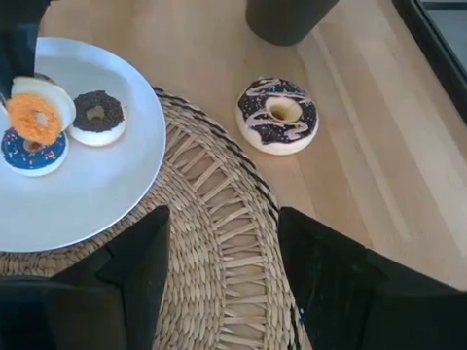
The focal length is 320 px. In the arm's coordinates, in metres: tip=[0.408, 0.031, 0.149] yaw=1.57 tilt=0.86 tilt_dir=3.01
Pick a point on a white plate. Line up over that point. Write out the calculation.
White plate: at (1, 210)
Going straight down, the gripper lands at: (181, 292)
Offset right in the image ≈ -0.141 m
Offset up in the image ≈ 0.054 m
Image right, in the arm's axes = (cos(yaw), sin(yaw)) = (cos(1.57), sin(1.57)) = (0.001, 1.000)
Image up, in the arm's axes = (-sin(yaw), cos(yaw)) = (-1.000, 0.001)
Move = offset right × image right + offset up × image up = -0.141 × (0.001, 1.000) + 0.054 × (-1.000, 0.001) = (-0.054, -0.141) m
Target = tip + move = (0.408, 0.031) + (-0.054, -0.141) = (0.354, -0.110) m
Length of the move = √((-0.054)² + (-0.141)²) = 0.151 m
Already lined up (within 0.02 m)? 0.151 ≥ 0.02, so no
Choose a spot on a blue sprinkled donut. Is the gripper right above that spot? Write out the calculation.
Blue sprinkled donut: at (29, 156)
Going straight down, the gripper lands at: (181, 292)
Offset right in the image ≈ -0.122 m
Offset up in the image ≈ 0.091 m
Image right, in the arm's axes = (cos(yaw), sin(yaw)) = (cos(1.57), sin(1.57)) = (0.001, 1.000)
Image up, in the arm's axes = (-sin(yaw), cos(yaw)) = (-1.000, 0.001)
Move = offset right × image right + offset up × image up = -0.122 × (0.001, 1.000) + 0.091 × (-1.000, 0.001) = (-0.091, -0.122) m
Target = tip + move = (0.408, 0.031) + (-0.091, -0.122) = (0.317, -0.091) m
Length of the move = √((-0.091)² + (-0.122)²) = 0.152 m
Lined up (within 0.02 m)? 0.152 ≥ 0.02, so no
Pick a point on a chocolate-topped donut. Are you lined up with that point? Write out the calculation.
Chocolate-topped donut: at (276, 110)
Going straight down, the gripper lands at: (181, 292)
Offset right in the image ≈ 0.087 m
Offset up in the image ≈ 0.168 m
Image right, in the arm's axes = (cos(yaw), sin(yaw)) = (cos(1.57), sin(1.57)) = (0.001, 1.000)
Image up, in the arm's axes = (-sin(yaw), cos(yaw)) = (-1.000, 0.001)
Move = offset right × image right + offset up × image up = 0.087 × (0.001, 1.000) + 0.168 × (-1.000, 0.001) = (-0.168, 0.087) m
Target = tip + move = (0.408, 0.031) + (-0.168, 0.087) = (0.240, 0.118) m
Length of the move = √((-0.168)² + 0.087²) = 0.189 m
Lined up (within 0.02 m)? 0.189 ≥ 0.02, so no
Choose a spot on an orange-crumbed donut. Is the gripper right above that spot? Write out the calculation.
Orange-crumbed donut: at (29, 107)
Going straight down, the gripper lands at: (181, 292)
Offset right in the image ≈ -0.115 m
Offset up in the image ≈ 0.107 m
Image right, in the arm's axes = (cos(yaw), sin(yaw)) = (cos(1.57), sin(1.57)) = (0.001, 1.000)
Image up, in the arm's axes = (-sin(yaw), cos(yaw)) = (-1.000, 0.001)
Move = offset right × image right + offset up × image up = -0.115 × (0.001, 1.000) + 0.107 × (-1.000, 0.001) = (-0.107, -0.115) m
Target = tip + move = (0.408, 0.031) + (-0.107, -0.115) = (0.301, -0.084) m
Length of the move = √((-0.107)² + (-0.115)²) = 0.157 m
Lined up (within 0.02 m)? 0.157 ≥ 0.02, so no
